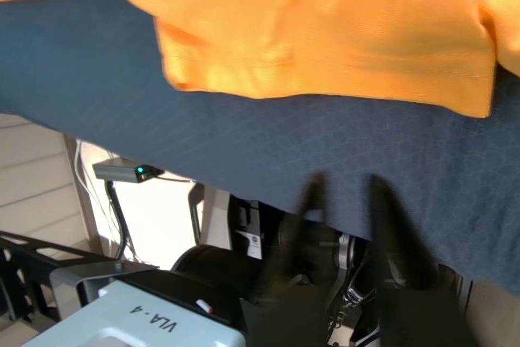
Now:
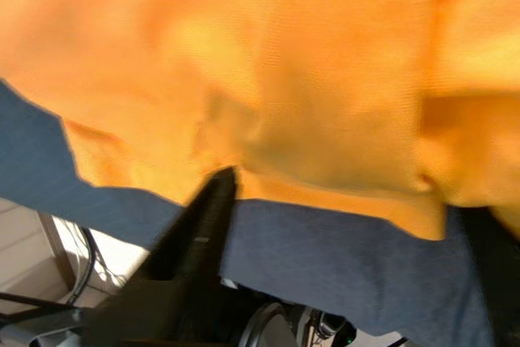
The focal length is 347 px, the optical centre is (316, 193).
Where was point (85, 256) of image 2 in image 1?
[117, 242]
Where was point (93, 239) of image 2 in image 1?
[125, 224]
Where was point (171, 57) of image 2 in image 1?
out of view
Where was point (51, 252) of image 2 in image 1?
[87, 235]
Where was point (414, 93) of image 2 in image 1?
out of view
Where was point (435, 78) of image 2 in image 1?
out of view
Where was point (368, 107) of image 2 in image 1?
out of view
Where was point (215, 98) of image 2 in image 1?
out of view
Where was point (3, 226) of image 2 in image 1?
[47, 205]
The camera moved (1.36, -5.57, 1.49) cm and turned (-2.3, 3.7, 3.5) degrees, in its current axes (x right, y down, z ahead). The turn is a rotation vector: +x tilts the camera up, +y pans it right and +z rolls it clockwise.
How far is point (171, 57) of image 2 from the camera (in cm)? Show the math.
In image 1: out of view, so can't triangulate
Depth by eye ≈ 9.1 cm
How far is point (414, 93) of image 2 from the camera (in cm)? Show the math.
In image 1: out of view, so can't triangulate
Depth by eye ≈ 7.1 cm
